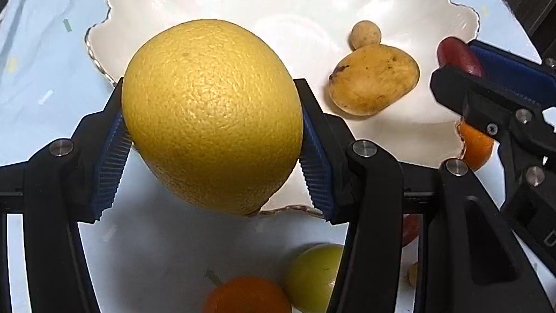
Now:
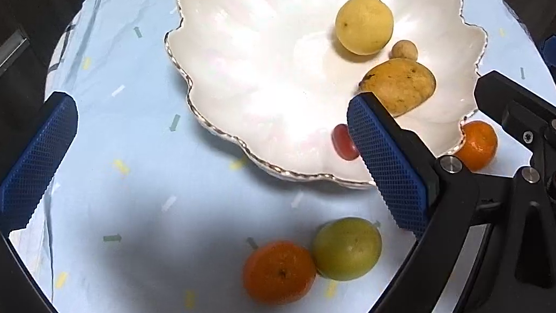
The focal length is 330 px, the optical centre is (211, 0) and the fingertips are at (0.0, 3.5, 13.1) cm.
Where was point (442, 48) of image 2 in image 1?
[426, 31]
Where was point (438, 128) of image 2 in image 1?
[429, 131]
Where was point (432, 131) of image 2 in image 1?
[425, 136]
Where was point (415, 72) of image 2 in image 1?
[395, 61]
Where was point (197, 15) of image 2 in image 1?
[129, 2]
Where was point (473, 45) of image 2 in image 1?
[465, 27]
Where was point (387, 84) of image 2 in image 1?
[365, 77]
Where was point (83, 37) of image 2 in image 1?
[8, 34]
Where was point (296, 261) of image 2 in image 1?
[265, 303]
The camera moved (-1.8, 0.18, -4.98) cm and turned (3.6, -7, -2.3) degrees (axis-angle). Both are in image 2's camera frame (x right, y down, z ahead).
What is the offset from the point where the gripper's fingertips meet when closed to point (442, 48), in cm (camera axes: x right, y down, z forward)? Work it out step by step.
Match in image 1: (426, 31)
Lens distortion: too large to triangulate
Estimated depth ≈ 26.0 cm
Right of the camera ≈ 22.3 cm
Down from the camera ≈ 4.6 cm
From the fingertips = (right, down, depth) - fingertips = (22.3, 4.6, 26.0) - (0.0, 3.5, 13.1) = (22.3, 1.1, 12.9) cm
Would the fingertips close on that exact spot? no
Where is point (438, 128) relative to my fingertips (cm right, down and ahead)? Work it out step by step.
Match in image 1: (429, 131)
Lens distortion: too large to triangulate
Estimated depth ≈ 19.5 cm
Right of the camera ≈ 17.4 cm
Down from the camera ≈ 9.8 cm
From the fingertips = (right, down, depth) - fingertips = (17.4, 9.8, 19.5) - (0.0, 3.5, 13.1) = (17.4, 6.3, 6.4) cm
Would the fingertips close on that exact spot? no
